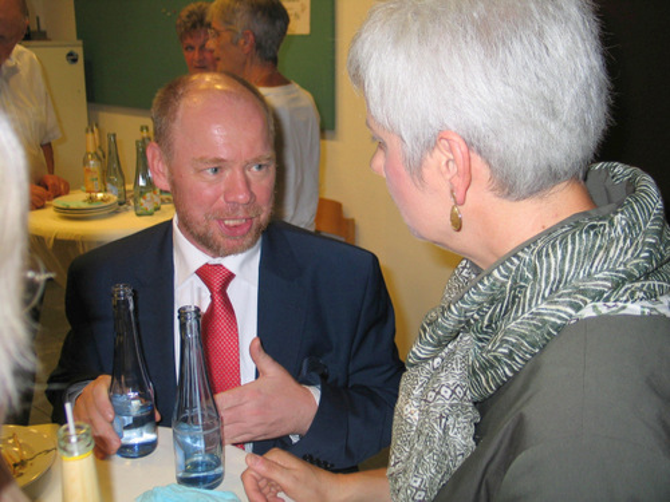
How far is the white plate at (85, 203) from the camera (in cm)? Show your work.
Opposite edges: (51, 201), (118, 204)
Real size ≈ 34.0 cm
Apparent size = √((118 − 51)² + (204 − 201)²) = 67 px
Focal length ≈ 620 px
Depth = focal length × real size / apparent size = 620 × 34.0 / 67 = 314.6 cm
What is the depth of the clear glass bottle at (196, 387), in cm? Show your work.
Opposite edges: (190, 306), (203, 489)
Real size ≈ 36.5 cm
Apparent size = √((203 − 190)² + (489 − 306)²) = 183 px
Depth = focal length × real size / apparent size = 620 × 36.5 / 183 = 123.7 cm
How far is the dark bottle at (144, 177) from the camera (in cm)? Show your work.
Opposite edges: (142, 139), (142, 216)
Real size ≈ 39.3 cm
Apparent size = 216 − 139 = 77 px
Depth = focal length × real size / apparent size = 620 × 39.3 / 77 = 316.4 cm
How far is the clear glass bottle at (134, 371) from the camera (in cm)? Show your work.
Opposite edges: (118, 283), (140, 457)
Real size ≈ 37.9 cm
Apparent size = √((140 − 118)² + (457 − 283)²) = 175 px
Depth = focal length × real size / apparent size = 620 × 37.9 / 175 = 134.3 cm
